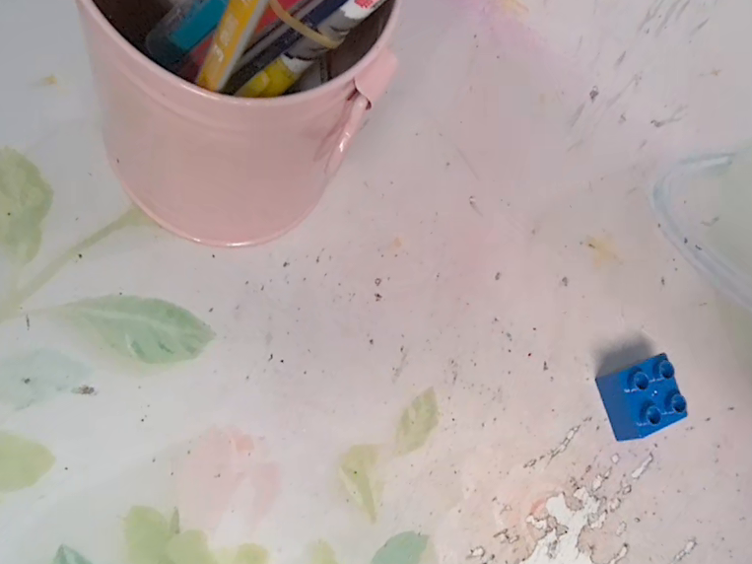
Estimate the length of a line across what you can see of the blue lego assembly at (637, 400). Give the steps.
Physical size ≈ 3.7 cm
Edges: (607, 412), (677, 385)
Size in pixels = √((677 - 607)² + (412 - 385)²) = 75 px
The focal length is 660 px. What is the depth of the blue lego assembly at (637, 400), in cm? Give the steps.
Distance = focal length × physical size / size in pixels = 660 × 3.7 / 75 = 32.6 cm
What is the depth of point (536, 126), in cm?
34.4
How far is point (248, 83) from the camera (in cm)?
21.0
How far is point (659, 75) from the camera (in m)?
0.38
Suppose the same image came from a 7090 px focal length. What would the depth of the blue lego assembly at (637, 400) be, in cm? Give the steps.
Distance = focal length × physical size / size in pixels = 7090 × 3.7 / 75 = 349.8 cm
